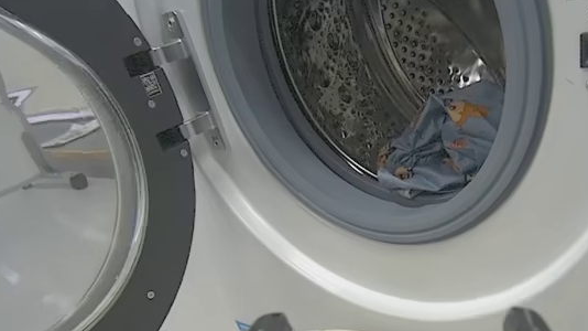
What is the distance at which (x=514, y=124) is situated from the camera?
385mm

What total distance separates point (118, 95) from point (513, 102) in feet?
1.18

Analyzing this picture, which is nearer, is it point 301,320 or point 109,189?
point 109,189

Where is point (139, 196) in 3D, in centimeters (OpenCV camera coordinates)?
(-15.1, 3.4, 57.2)

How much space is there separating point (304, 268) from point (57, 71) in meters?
0.30

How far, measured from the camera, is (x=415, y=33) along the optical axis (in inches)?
31.61

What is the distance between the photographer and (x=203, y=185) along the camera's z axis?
668 mm

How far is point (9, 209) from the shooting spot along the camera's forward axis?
51.2cm

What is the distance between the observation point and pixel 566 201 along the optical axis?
381mm

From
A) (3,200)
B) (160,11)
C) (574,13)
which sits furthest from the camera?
(160,11)

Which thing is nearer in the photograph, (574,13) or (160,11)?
(574,13)

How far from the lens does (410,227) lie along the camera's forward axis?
0.51 m

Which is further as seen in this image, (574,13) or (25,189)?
(25,189)

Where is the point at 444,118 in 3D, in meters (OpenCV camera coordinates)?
(0.158, -0.051, 0.576)

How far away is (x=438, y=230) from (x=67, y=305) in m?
0.36

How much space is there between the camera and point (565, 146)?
0.37 meters

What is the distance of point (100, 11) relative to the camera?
54.1 cm

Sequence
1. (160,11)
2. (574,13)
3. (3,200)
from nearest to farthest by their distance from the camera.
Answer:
1. (574,13)
2. (3,200)
3. (160,11)

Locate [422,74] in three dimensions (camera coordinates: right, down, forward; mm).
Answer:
(189, -135, 816)

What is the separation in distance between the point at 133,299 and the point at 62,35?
25.3 cm

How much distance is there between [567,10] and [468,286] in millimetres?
254

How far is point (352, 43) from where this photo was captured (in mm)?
833

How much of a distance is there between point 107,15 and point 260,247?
0.28 meters
